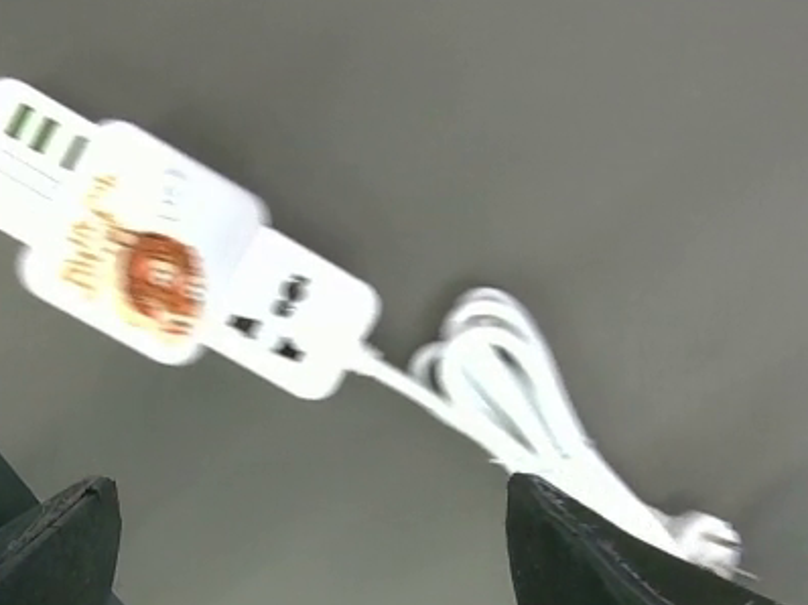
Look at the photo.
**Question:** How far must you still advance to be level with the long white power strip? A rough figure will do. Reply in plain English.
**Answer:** The forward distance from the fingertips along the gripper's pointing direction to the long white power strip is 142 millimeters.

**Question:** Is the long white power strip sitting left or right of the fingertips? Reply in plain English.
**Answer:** Compared with the jaws, the long white power strip is off to the left.

